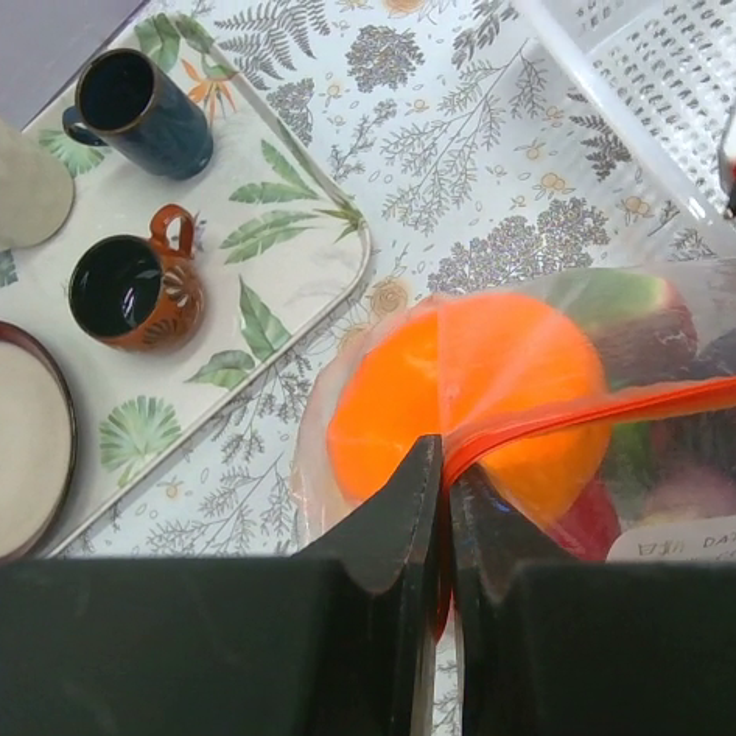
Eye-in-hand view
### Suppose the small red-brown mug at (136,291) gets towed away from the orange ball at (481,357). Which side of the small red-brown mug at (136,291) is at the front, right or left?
Left

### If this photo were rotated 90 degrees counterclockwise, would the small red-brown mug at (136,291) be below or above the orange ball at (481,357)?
Below

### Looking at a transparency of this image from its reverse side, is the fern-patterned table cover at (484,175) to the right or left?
Left

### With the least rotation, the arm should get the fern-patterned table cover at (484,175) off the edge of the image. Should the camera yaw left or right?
Left

